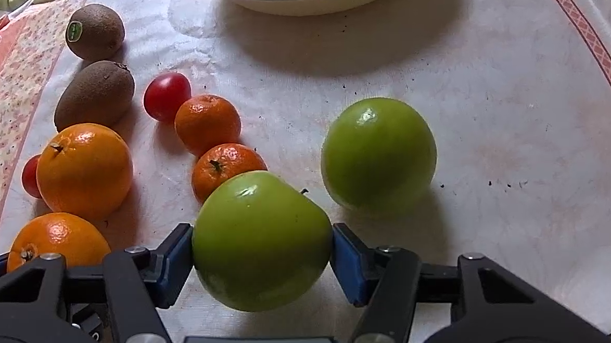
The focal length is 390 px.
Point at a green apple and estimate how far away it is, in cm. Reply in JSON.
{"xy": [261, 241], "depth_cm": 11.6}
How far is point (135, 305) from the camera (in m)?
0.07
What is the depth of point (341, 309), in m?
0.16
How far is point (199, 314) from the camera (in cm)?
17.8
